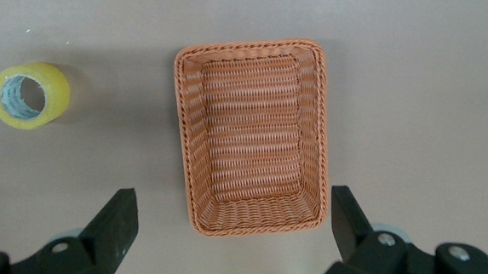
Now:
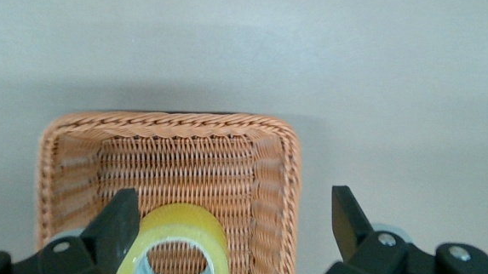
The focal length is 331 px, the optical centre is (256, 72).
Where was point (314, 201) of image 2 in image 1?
[338, 94]
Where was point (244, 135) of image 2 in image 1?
[290, 54]
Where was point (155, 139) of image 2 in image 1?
[234, 60]
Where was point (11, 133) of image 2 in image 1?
[150, 63]
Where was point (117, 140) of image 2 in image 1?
[211, 63]
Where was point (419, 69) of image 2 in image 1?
[407, 1]
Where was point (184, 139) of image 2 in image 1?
[252, 60]
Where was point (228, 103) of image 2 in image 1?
[278, 35]
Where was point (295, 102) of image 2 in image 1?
[321, 31]
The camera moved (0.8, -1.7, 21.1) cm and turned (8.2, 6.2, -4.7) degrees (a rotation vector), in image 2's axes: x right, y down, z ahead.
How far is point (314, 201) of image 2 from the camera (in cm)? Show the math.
Match in image 1: (338, 94)
Lens distortion: small
Without the rotation = (338, 94) rotated by (-8.2, -6.2, 4.7) degrees = (298, 147)
Shift in y = 147 − 201 = -54 px
Pixels from centre = 147 − 72 = 75 px
Depth = (focal length × move down − pixels from centre × move ahead) / shift = (331 × (-1.7) − 75 × 21.1) / (-54) = (-562.7 − 1582.5) / (-54) = -2145.2 / (-54) = 39.7 cm
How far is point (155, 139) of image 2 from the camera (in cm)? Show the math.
Match in image 1: (234, 60)
Lens distortion: small
Without the rotation = (234, 60) rotated by (-8.2, -6.2, 4.7) degrees = (197, 104)
Shift in x = 197 − 155 = 42 px
Pixels from centre = 197 − 256 = -59 px
Depth = (focal length × move right − pixels from centre × move ahead) / shift = (331 × 0.8 − (-59) × 21.1) / 42 = (264.8 − (-1244.9)) / 42 = 1509.7 / 42 = 35.9 cm
